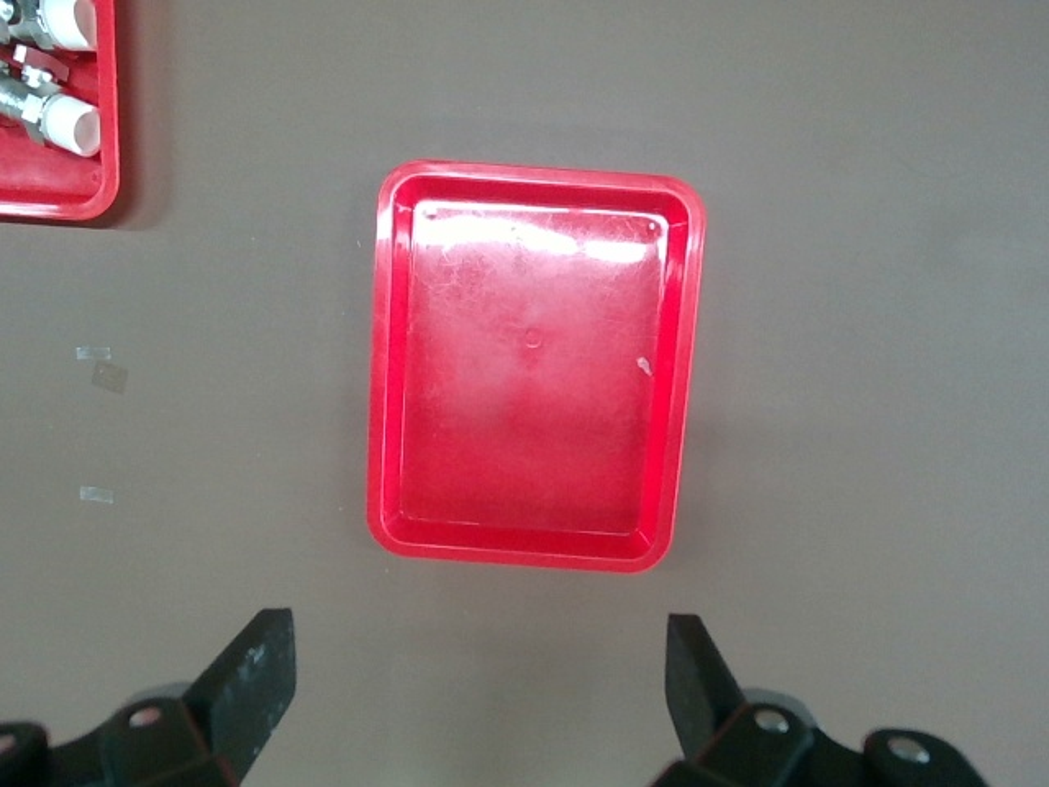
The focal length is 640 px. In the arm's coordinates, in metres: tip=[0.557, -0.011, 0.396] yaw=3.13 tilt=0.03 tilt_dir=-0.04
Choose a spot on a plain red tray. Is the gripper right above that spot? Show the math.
Plain red tray: pixel (536, 291)
Spot straight below the gripper: (527, 411)
Error right in the image ≈ 0.009 m
Error up in the image ≈ 0.105 m
Image right, in the arm's axes = (cos(yaw), sin(yaw)) = (cos(3.13), sin(3.13)) = (-1.000, 0.012)
Image up, in the arm's axes = (-sin(yaw), cos(yaw)) = (-0.012, -1.000)
Move = error right · image right + error up · image up = 0.009 · (-1.000, 0.012) + 0.105 · (-0.012, -1.000) = (-0.010, -0.105) m
Target = tip + move = (0.557, -0.011) + (-0.010, -0.105) = (0.547, -0.116) m
Distance to move = √((-0.010)² + (-0.105)²) = 0.105 m
Lined up (within 0.02 m)? 0.105 ≥ 0.02, so no
